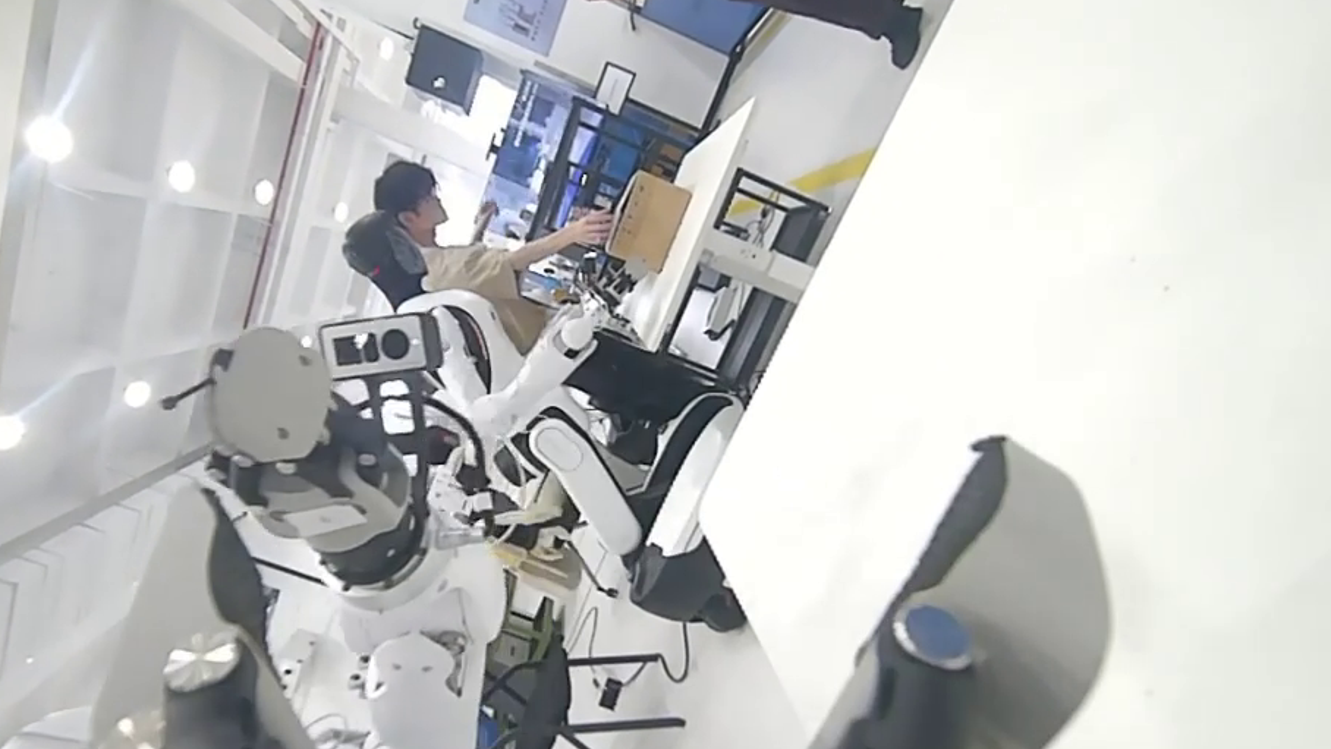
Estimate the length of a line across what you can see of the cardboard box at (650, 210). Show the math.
Physical span ≈ 22.2 cm
Edges: (629, 261), (663, 180)
Apparent span = √((663 - 629)² + (261 - 180)²) = 88 px
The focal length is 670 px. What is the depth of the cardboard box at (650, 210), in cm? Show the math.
Distance = focal length × physical span / apparent span = 670 × 22.2 / 88 = 169.0 cm
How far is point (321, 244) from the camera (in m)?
5.162
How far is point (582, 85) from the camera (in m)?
4.395
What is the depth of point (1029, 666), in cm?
7.6
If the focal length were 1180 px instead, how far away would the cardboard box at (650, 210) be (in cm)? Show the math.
Distance = focal length × physical span / apparent span = 1180 × 22.2 / 88 = 297.7 cm
